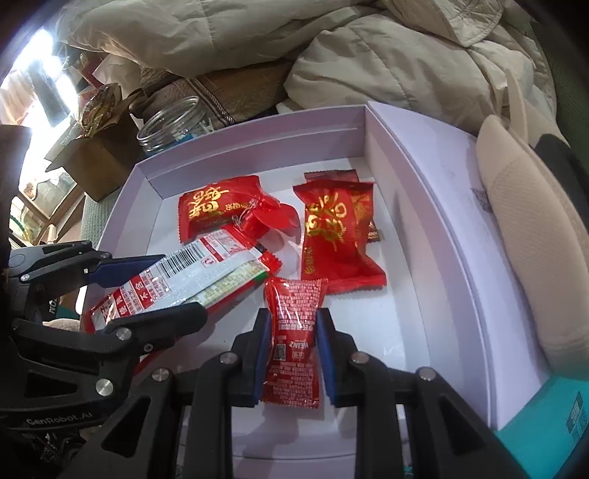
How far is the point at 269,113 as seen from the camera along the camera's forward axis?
26.6cm

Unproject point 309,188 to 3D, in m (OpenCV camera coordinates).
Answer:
(0.011, -0.042, 0.140)

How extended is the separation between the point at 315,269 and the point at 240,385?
8.3 cm

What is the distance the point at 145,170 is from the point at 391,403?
252mm

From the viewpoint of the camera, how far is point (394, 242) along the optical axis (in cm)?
14.7

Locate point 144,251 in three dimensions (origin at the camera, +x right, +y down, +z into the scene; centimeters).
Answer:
(-14.0, -0.3, 18.1)

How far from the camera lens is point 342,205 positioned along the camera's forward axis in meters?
0.13

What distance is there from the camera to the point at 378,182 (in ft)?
0.56

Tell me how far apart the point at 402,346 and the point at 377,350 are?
0.050 ft

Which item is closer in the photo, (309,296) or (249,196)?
(309,296)

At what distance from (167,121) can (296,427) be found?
29.4cm

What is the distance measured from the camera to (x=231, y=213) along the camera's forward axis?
0.545 feet

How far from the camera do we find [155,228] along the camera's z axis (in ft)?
0.64

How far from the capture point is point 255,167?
0.20 meters

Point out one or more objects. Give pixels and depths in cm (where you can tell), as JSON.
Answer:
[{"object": "cardboard box", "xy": [96, 155]}, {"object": "beige cap", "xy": [534, 240]}, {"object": "small red ketchup sachet", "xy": [293, 332], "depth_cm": 11.3}]

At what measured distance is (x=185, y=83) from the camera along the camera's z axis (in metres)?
0.21

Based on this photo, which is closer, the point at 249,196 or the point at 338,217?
the point at 338,217
